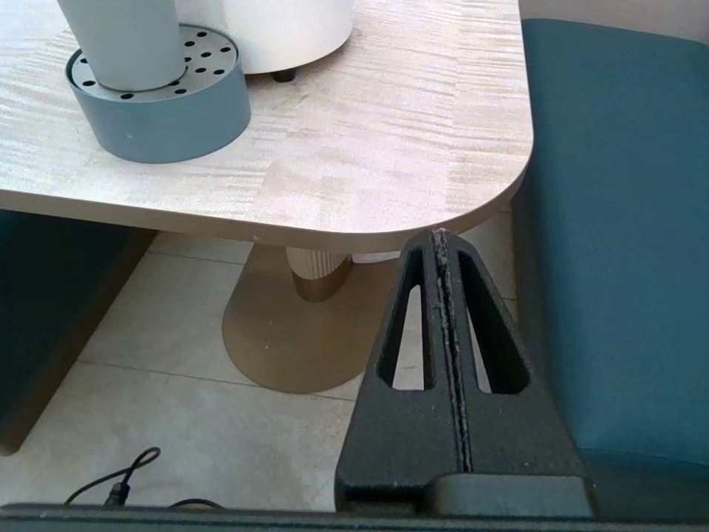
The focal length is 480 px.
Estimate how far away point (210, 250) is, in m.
1.193
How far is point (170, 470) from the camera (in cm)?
85.1
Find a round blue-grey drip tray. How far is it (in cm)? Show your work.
Pixel: (165, 124)
Edges: (86, 116), (243, 77)
Size in the image = √((243 - 86)² + (116 - 77)²) = 162 px
Physical size ≈ 10.9 cm
Depth = focal length · physical size / size in the image = 480 · 10.9 / 162 = 32.3 cm
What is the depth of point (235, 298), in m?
1.095
